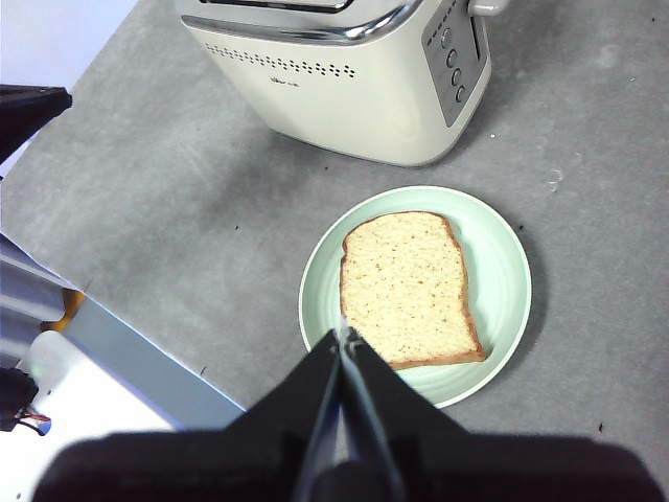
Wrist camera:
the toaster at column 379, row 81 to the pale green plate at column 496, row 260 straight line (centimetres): 18
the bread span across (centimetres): 11
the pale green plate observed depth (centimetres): 40
